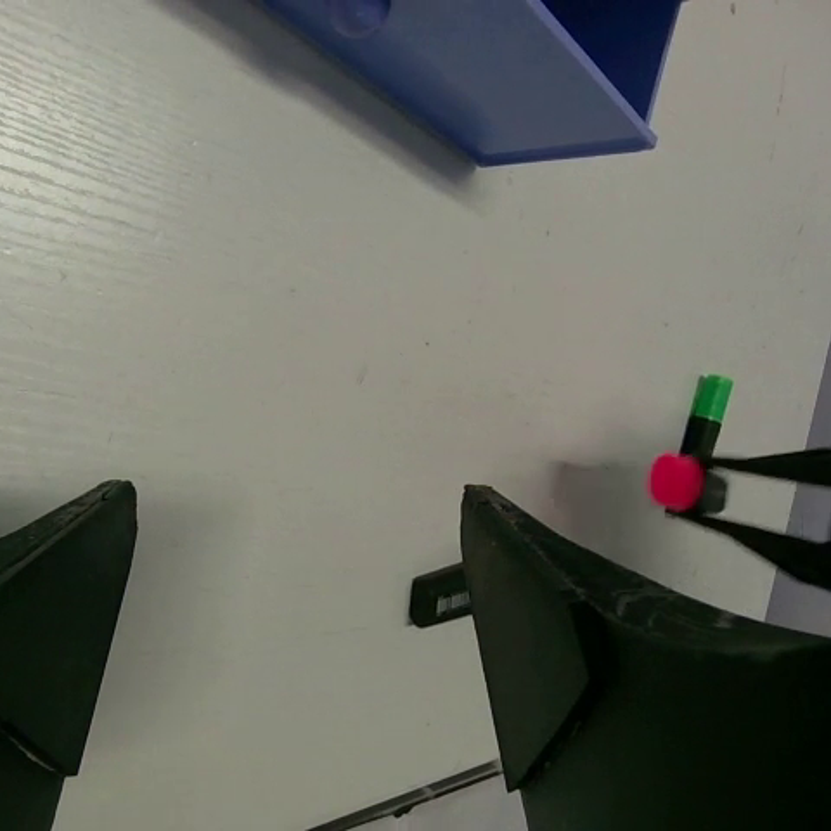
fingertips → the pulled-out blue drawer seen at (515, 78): 6 in.
